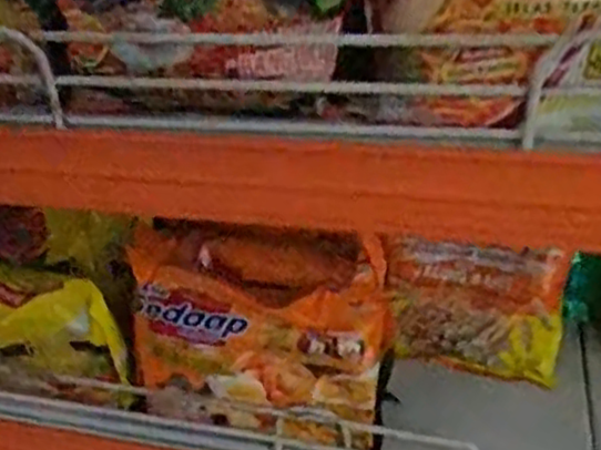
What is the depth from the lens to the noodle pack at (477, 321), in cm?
48.6
